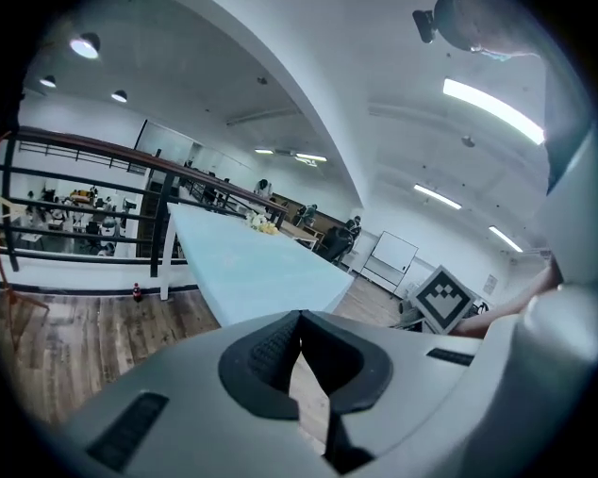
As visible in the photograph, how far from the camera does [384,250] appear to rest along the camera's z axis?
4.080m

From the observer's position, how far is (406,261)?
369.9 cm

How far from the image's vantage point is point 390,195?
13.501 feet

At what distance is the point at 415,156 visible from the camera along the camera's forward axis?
8.069 ft

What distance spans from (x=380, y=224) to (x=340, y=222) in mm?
1347

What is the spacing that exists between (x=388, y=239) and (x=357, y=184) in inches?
84.05

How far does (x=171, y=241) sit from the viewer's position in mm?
747

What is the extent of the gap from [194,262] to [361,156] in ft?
11.033

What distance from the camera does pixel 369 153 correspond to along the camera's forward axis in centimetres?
289.5

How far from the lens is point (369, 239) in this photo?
4.409m

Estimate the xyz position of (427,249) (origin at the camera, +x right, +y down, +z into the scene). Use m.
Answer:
(3.842, 0.295, 3.427)

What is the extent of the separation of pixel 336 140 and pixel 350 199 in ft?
10.871

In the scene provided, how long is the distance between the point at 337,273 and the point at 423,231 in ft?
14.248

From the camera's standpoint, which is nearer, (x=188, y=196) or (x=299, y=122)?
(x=299, y=122)

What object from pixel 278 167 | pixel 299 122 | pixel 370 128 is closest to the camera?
pixel 370 128

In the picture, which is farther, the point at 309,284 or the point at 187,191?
the point at 187,191

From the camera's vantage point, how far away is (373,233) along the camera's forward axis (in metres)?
4.328

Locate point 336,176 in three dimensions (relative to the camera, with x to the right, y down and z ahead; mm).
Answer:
(1428, -2396, 5159)

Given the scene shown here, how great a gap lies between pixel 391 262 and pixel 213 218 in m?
4.683

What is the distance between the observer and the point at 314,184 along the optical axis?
5.607 m

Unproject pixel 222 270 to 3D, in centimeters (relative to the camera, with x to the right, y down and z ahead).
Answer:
(-24.5, 9.9, 41.8)

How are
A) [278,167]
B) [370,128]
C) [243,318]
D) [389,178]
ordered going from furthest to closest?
[278,167] → [389,178] → [370,128] → [243,318]

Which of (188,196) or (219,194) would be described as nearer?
(219,194)
